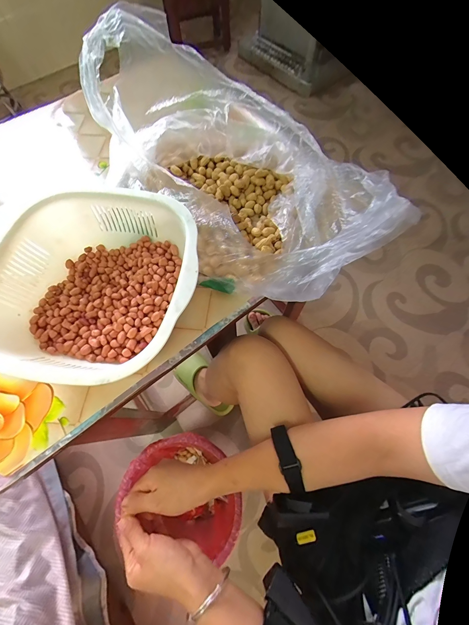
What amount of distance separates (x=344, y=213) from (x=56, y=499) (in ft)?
2.727

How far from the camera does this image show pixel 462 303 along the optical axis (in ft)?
3.454

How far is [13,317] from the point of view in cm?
34.6

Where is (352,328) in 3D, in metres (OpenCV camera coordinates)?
(0.460, 0.062, 1.017)

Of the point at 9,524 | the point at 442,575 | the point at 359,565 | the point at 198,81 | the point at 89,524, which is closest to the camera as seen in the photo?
the point at 442,575

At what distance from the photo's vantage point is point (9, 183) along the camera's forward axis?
1.929 ft

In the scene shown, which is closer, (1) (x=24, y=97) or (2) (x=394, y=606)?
(2) (x=394, y=606)

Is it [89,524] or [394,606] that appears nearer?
[394,606]

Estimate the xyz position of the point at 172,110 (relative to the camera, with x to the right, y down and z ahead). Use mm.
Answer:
(-106, -345, 442)

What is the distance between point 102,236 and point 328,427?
0.438 metres

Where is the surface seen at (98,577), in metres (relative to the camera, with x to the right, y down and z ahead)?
(-0.297, 0.576, 0.567)

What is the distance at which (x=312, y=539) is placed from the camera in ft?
1.181

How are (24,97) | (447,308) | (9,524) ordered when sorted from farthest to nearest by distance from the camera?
(24,97), (447,308), (9,524)

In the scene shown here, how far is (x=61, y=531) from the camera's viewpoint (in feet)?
1.816

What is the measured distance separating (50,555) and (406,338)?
1.195 meters

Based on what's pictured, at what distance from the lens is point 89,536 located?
0.802 metres

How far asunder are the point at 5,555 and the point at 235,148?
2.867ft

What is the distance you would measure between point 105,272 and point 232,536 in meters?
0.610

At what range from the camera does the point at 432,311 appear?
1.046 m

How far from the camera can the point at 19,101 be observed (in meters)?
1.511

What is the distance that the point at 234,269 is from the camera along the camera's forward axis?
1.155 ft

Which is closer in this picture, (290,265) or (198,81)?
(290,265)

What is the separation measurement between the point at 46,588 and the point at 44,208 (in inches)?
26.43
